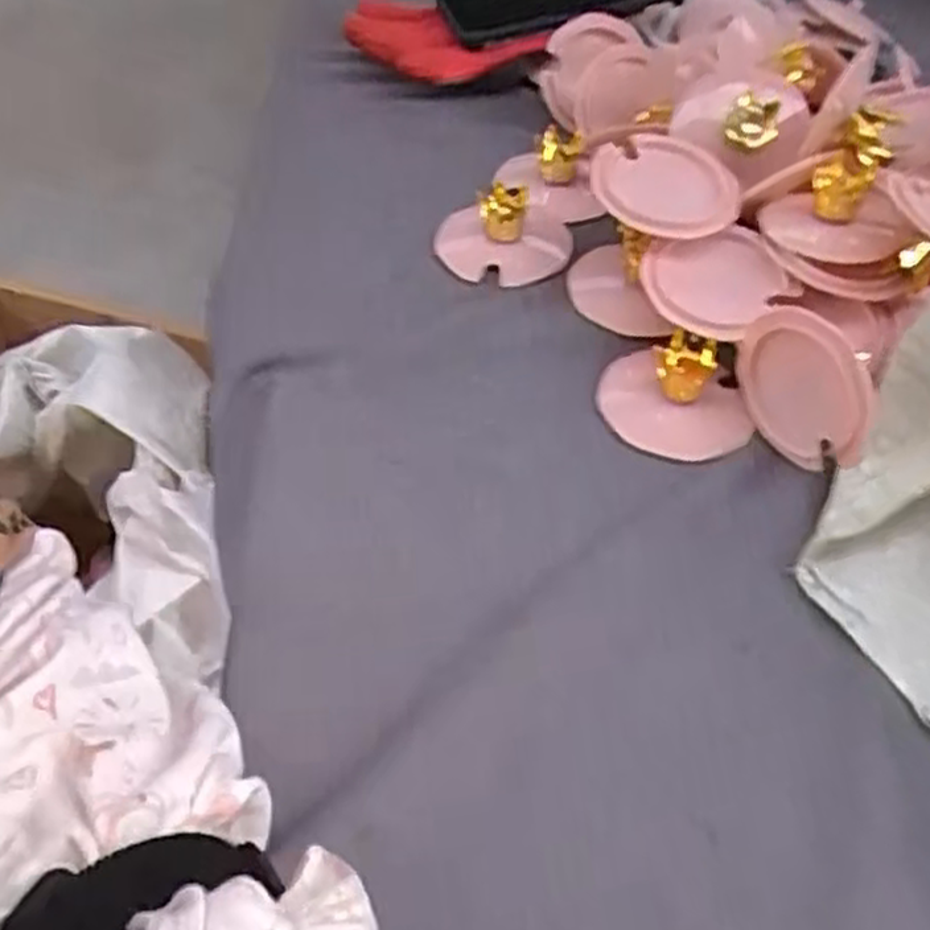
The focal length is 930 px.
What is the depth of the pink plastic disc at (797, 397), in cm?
42.9
